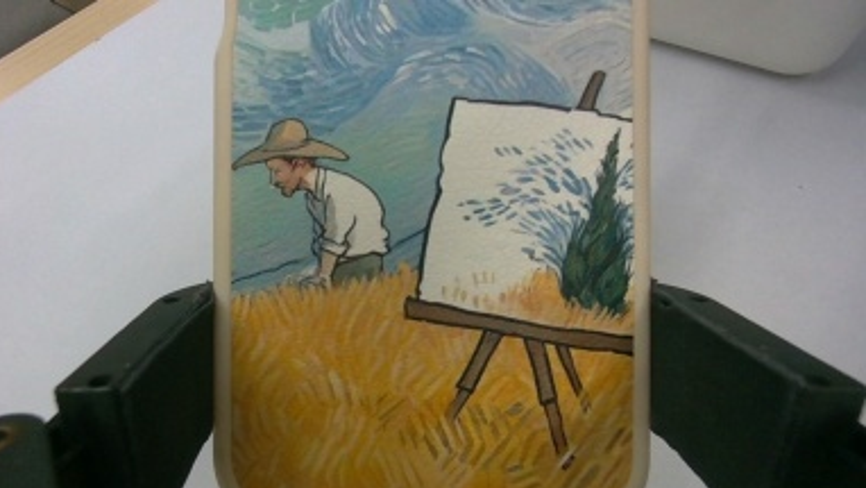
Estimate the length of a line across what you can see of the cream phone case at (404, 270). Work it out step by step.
True span: about 7.1 cm
Edge pixels: (216, 270), (647, 270)
Span in pixels = 647 - 216 = 431 px
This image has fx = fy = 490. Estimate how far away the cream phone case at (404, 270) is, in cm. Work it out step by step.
Distance = focal length * true span / span in pixels = 490 * 7.1 / 431 = 8.1 cm
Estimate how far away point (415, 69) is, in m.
0.080
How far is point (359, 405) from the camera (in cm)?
8.0
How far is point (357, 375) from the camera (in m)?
0.080
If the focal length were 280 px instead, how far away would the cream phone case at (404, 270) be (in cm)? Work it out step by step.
Distance = focal length * true span / span in pixels = 280 * 7.1 / 431 = 4.6 cm
